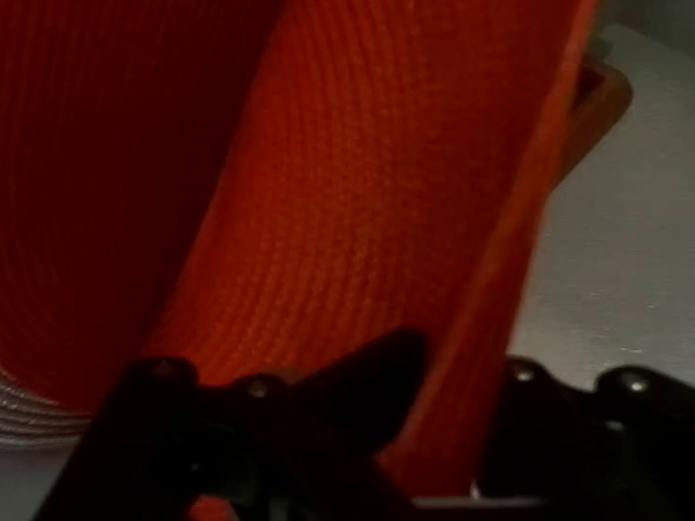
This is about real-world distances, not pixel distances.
### Please compute the straight-line distance between the spot at column 648, row 213 and the spot at column 663, row 252.
1.2 inches

### Please compute the straight-line distance between the spot at column 538, row 335 and the spot at column 643, row 489.
17.2 inches

### Please compute the straight-line distance between the spot at column 593, row 92 and the spot at column 692, row 154.
3.5 inches

